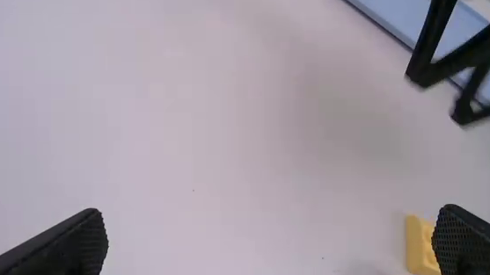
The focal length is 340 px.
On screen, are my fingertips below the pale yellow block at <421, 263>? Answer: no
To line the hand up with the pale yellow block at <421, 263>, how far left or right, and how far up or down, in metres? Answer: right by 0.115 meters; down by 0.151 meters
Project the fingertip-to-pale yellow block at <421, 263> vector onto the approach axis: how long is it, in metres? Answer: 0.108 meters
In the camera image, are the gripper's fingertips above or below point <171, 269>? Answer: above
